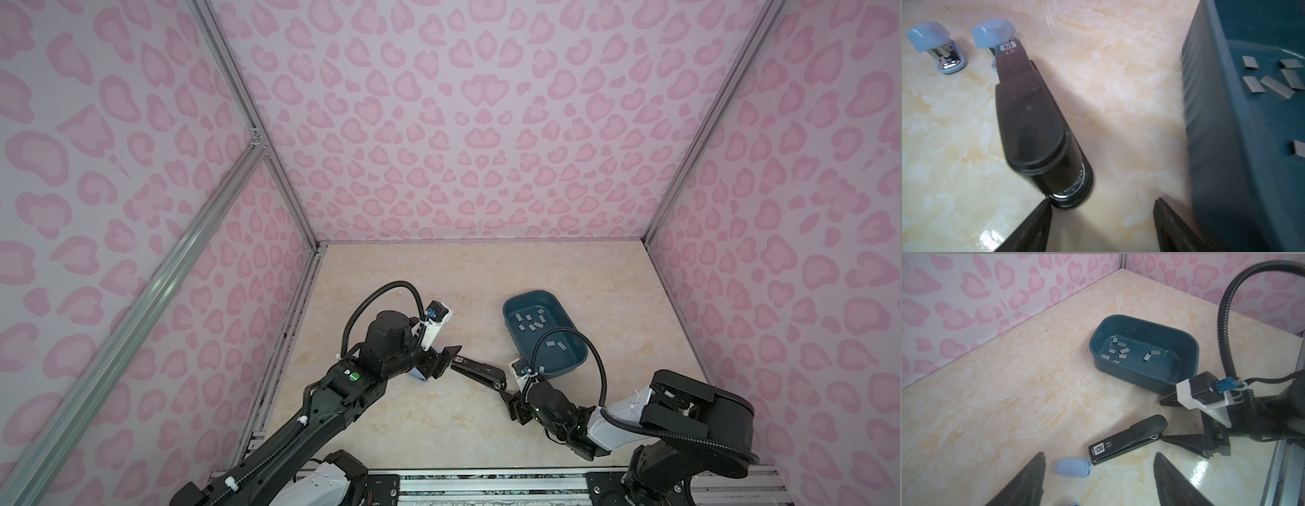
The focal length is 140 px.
**Which way is the teal tray at (x=1131, y=375) from the fingertips, left or right, and how far? Use centimetres.**
That's 7.8 cm to the right.

**From this vantage point, how far off is the teal tray at (x=1131, y=375)? Use centimetres.**
Close to 31.9 cm.

**How far apart are the jaw tips and the staples at (x=1125, y=350)? Use centimetres.**
approx 34.3 cm

